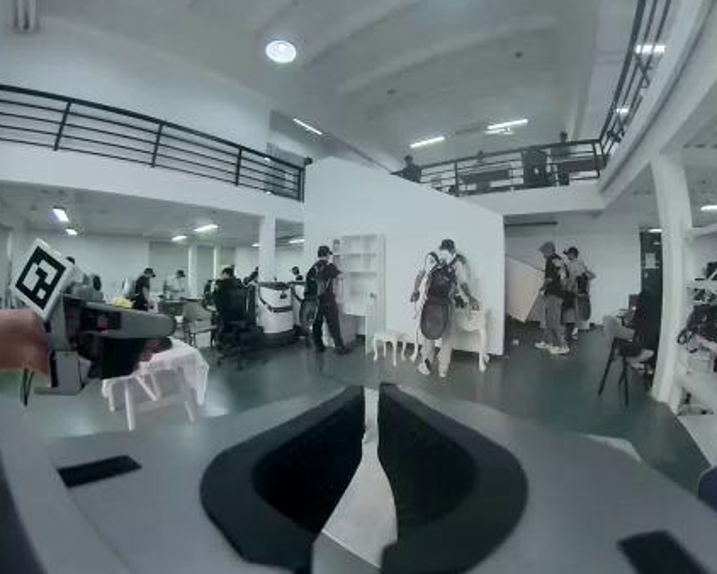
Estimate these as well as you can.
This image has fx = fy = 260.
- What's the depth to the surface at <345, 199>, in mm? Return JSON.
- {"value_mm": 4441}
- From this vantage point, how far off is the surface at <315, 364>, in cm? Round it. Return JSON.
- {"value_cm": 344}
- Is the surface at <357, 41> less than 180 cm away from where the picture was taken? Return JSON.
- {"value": false}
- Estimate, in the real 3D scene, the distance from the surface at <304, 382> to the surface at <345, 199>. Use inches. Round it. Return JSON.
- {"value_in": 123}
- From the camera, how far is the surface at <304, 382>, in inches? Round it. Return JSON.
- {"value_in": 112}
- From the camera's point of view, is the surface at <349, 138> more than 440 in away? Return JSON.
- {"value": false}
